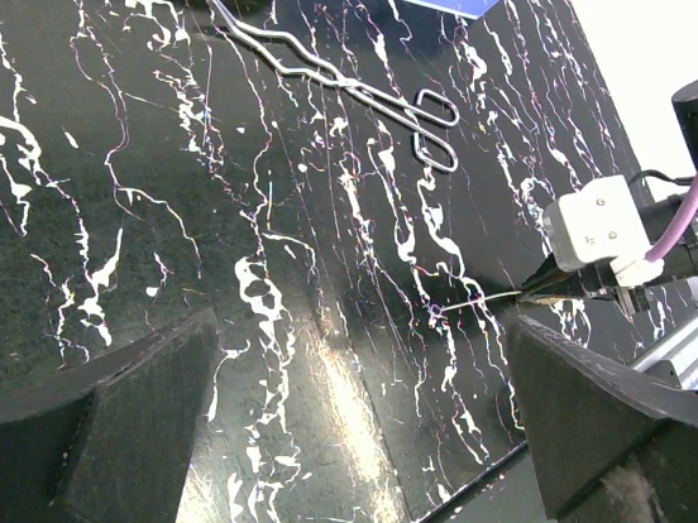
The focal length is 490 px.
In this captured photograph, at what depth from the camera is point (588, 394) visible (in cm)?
9.4

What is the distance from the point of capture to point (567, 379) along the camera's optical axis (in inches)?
4.11

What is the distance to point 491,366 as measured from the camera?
398 mm

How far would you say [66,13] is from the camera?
0.297 m

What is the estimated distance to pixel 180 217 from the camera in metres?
0.299

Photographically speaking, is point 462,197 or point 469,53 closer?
point 462,197

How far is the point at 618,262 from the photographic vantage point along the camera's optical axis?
0.878 ft

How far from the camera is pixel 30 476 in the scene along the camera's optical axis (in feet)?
0.221

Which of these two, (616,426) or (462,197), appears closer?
(616,426)

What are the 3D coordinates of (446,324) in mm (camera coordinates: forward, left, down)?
(385, -77, 49)

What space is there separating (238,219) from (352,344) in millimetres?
112

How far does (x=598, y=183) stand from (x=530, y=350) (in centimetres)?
18.4

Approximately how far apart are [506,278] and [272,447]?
0.835 feet

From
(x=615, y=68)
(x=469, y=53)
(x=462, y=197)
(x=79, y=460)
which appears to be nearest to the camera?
(x=79, y=460)

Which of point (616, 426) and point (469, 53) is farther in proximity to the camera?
point (469, 53)

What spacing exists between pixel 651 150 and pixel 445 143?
1.291ft

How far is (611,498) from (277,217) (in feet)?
0.901

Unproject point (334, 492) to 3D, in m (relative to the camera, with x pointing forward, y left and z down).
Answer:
(0.302, 0.009, 0.142)

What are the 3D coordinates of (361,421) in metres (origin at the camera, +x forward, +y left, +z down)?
(0.324, -0.008, 0.105)

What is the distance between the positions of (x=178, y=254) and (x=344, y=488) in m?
0.175

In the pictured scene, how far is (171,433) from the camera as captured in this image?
115mm

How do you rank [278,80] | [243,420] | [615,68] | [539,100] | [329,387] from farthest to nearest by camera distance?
[615,68]
[539,100]
[278,80]
[329,387]
[243,420]

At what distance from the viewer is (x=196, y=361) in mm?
131
